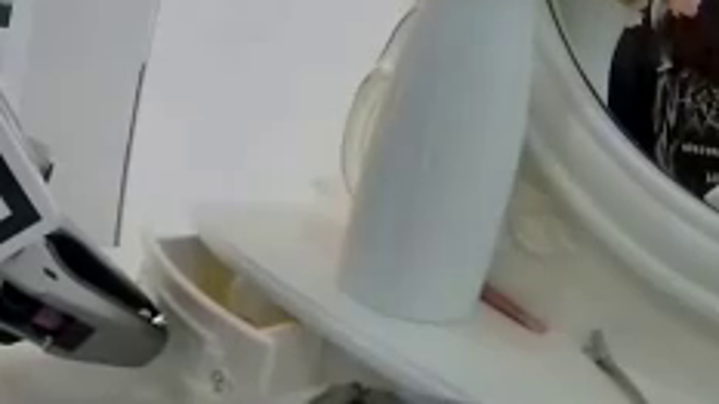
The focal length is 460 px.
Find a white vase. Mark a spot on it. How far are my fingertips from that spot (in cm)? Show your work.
Where the fingertips would meet: at (354, 385), depth ~ 10.7 cm
White vase: at (439, 171), depth ~ 23.6 cm
Forward = object depth - fingertip depth = 23.6 - 10.7 = 12.9 cm
Right of the fingertips ~ 3.6 cm
Down from the fingertips ~ -5.1 cm
Distance = sqrt(forward**2 + right**2 + down**2) = sqrt(12.9**2 + 3.6**2 + (-5.1)**2) = 14.3 cm
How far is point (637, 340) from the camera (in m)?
0.24
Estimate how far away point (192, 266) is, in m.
0.33
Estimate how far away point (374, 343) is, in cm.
22.0
